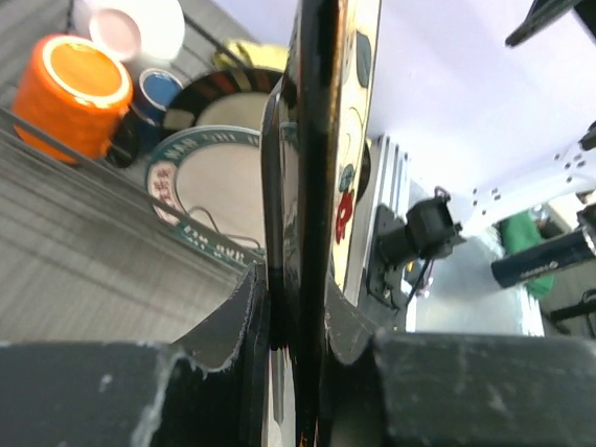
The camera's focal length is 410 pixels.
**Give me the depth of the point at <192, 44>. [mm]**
Approximately 629 millimetres.

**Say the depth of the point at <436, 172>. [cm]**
Looks like 94.0 centimetres.

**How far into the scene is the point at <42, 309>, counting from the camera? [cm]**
35.6 centimetres.

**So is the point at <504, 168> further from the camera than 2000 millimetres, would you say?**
No

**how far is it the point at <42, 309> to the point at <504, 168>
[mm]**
Straight line: 885 millimetres.

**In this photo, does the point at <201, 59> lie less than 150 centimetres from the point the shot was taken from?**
Yes

